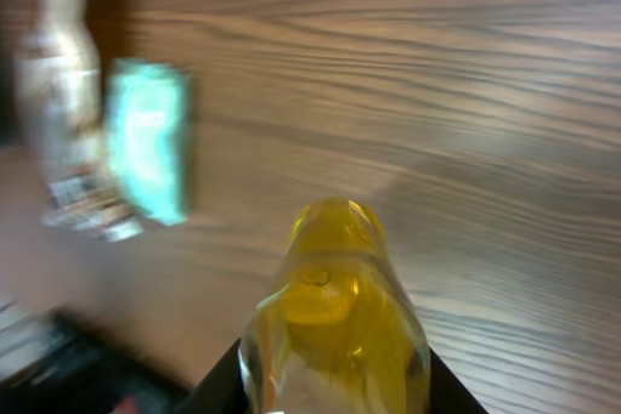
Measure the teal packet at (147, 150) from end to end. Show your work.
Physical size ≈ 13.0 cm
Endpoints: (146, 215), (149, 63)
Size in the image = √((149 − 146)² + (215 − 63)²) = 152 px
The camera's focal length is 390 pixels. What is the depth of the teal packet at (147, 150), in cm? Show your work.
Distance from the camera = focal length × physical size ÷ size in the image = 390 × 13.0 ÷ 152 = 33.4 cm
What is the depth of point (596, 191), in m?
0.20
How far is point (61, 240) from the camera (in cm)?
48.7
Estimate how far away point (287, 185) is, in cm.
30.0
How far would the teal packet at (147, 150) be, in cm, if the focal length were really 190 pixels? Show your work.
Distance from the camera = focal length × physical size ÷ size in the image = 190 × 13.0 ÷ 152 = 16.2 cm
